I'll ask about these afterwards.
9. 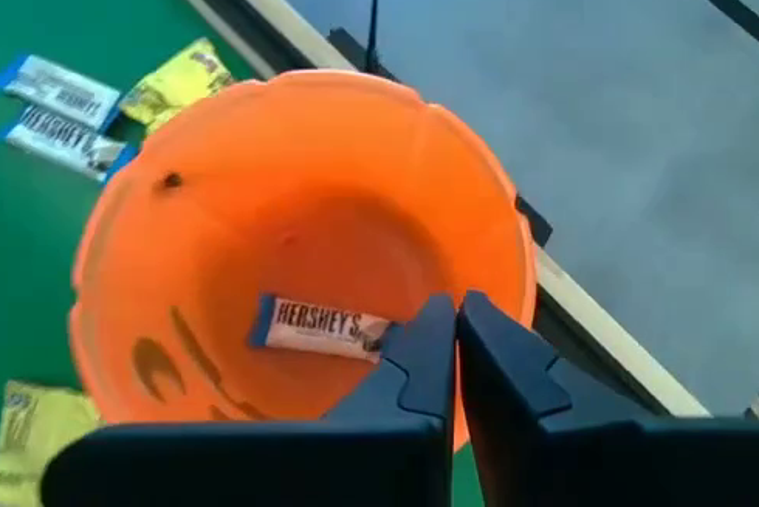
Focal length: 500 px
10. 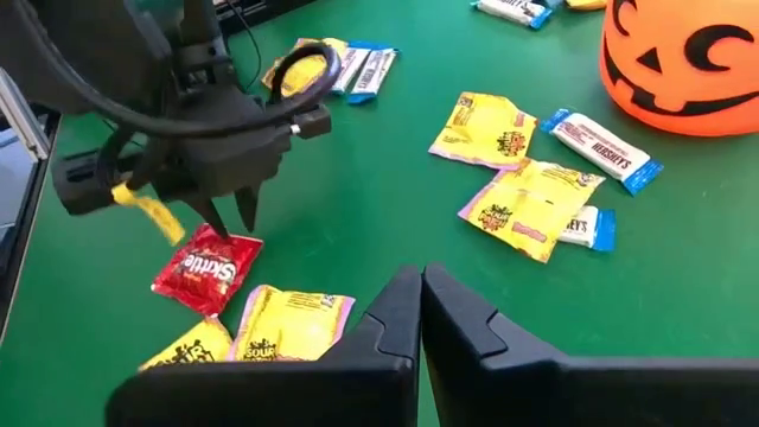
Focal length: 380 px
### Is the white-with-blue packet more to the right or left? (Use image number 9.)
Left.

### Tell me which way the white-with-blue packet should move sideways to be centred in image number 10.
Left.

